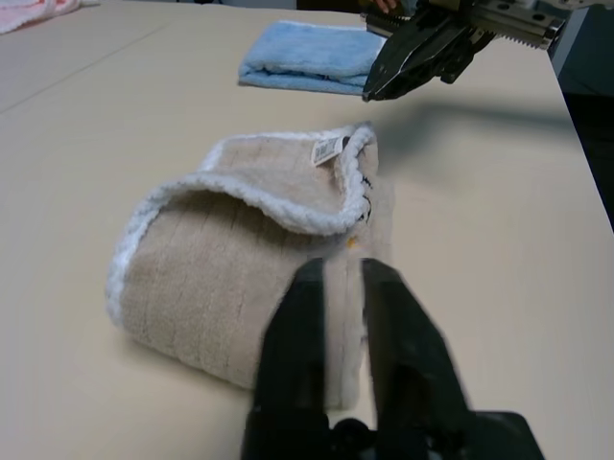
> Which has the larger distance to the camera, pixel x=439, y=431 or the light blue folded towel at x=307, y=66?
light blue folded towel at x=307, y=66
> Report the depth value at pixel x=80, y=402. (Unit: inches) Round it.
7
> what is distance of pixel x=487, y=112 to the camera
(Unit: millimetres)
361
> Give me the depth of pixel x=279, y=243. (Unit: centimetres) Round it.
15
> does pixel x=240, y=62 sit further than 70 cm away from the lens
No
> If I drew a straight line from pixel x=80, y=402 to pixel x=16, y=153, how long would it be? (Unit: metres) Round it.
0.26
